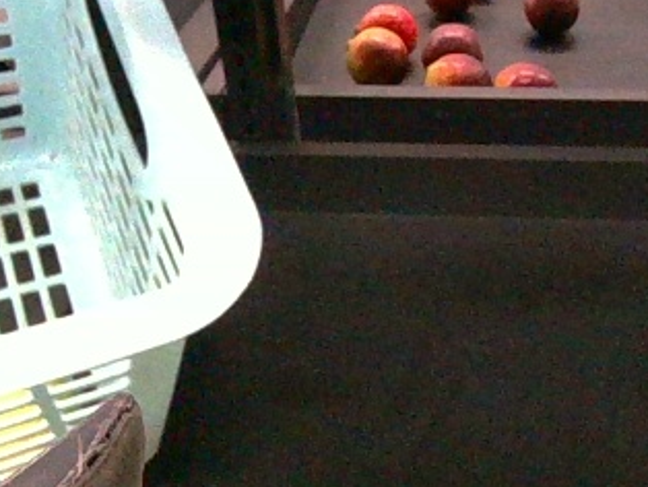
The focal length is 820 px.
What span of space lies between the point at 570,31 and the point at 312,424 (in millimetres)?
726

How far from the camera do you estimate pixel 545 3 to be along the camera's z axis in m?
1.06

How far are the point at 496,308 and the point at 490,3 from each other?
65.0 cm

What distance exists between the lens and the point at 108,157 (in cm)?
36.6

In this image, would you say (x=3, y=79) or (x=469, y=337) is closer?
(x=3, y=79)

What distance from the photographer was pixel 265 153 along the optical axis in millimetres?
821

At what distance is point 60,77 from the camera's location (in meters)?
0.45

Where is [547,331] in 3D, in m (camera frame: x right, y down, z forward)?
(0.185, 0.073, 0.665)

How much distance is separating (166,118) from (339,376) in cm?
40.0

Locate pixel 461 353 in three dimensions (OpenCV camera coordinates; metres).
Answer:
(0.110, 0.088, 0.651)

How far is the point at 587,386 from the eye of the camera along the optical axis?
612mm

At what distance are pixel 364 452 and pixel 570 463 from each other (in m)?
0.14

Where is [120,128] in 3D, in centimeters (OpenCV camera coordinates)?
(-7.9, -4.5, 33.1)

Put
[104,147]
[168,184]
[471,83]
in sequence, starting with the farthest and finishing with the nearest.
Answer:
1. [471,83]
2. [104,147]
3. [168,184]

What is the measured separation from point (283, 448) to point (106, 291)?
0.698ft

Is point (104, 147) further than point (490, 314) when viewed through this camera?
No

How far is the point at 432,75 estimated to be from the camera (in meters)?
0.94

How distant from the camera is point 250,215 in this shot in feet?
0.81

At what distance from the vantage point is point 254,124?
82.5 cm

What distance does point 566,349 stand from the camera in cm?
64.6

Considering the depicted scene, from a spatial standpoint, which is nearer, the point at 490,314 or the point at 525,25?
the point at 490,314

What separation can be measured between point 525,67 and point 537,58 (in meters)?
0.13

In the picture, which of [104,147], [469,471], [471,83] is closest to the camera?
[104,147]
